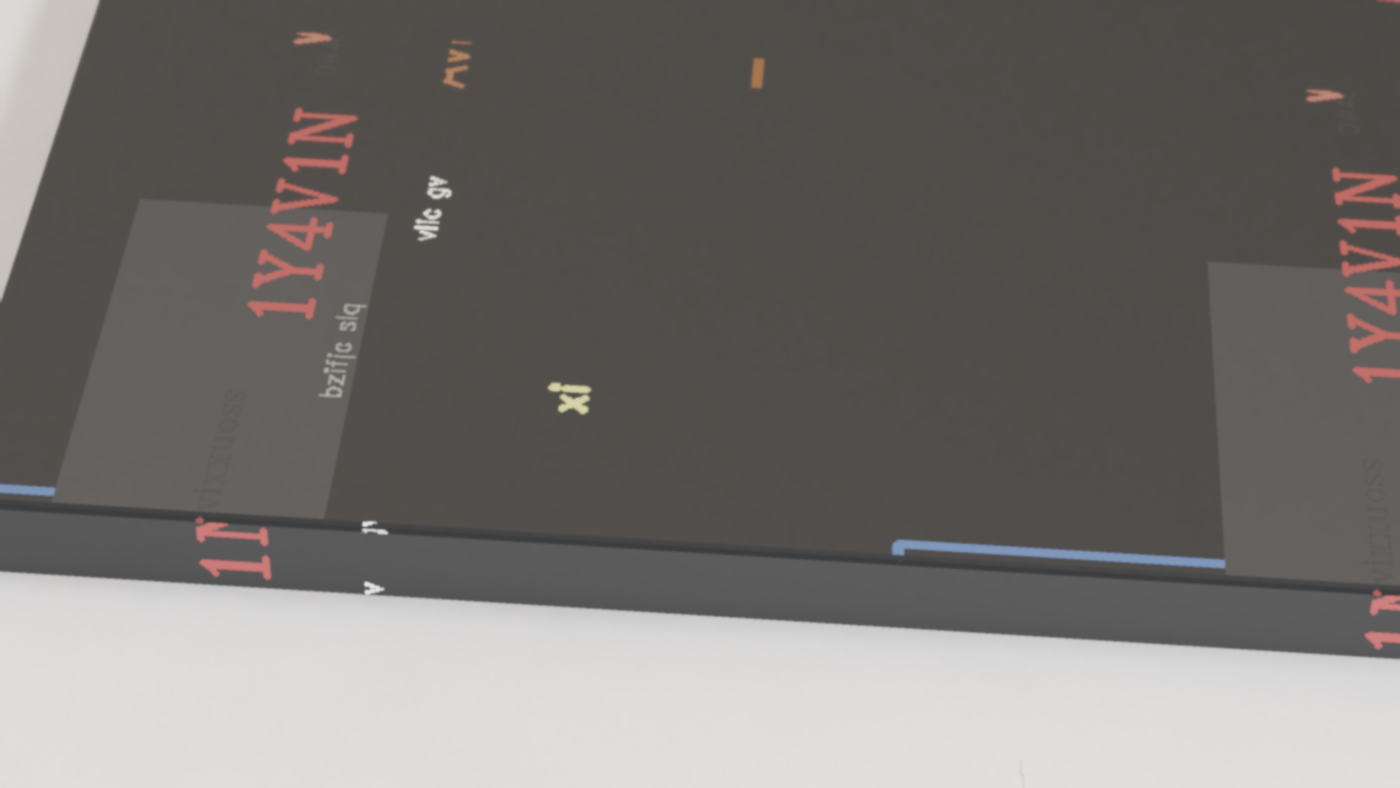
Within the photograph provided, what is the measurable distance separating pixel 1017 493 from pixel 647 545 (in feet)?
0.163

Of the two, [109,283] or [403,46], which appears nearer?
[109,283]

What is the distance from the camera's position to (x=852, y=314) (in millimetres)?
502

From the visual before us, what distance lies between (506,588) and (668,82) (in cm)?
10.0

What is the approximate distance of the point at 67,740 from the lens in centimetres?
45.7

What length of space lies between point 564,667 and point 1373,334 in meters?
0.124

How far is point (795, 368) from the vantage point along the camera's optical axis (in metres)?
0.493

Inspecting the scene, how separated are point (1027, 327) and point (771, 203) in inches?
1.74

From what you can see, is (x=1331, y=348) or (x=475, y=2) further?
(x=475, y=2)

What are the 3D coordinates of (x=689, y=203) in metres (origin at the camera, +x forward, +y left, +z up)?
(0.520, 0.002, 0.028)

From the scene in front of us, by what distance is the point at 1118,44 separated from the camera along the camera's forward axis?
0.550 metres

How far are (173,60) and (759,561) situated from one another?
0.135m

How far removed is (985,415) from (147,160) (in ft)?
0.427

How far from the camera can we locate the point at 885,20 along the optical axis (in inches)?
21.79

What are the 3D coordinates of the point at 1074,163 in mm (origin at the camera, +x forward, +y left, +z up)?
(528, -55, 34)

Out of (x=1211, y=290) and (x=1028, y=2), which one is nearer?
(x=1211, y=290)

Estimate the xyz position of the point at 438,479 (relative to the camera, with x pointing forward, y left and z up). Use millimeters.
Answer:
(476, 35, -11)

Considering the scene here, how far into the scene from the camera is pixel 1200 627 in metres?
0.471

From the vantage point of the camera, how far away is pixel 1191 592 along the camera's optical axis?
0.466 meters

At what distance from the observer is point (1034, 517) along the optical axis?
47.2cm

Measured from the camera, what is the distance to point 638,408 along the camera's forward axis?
1.597 ft
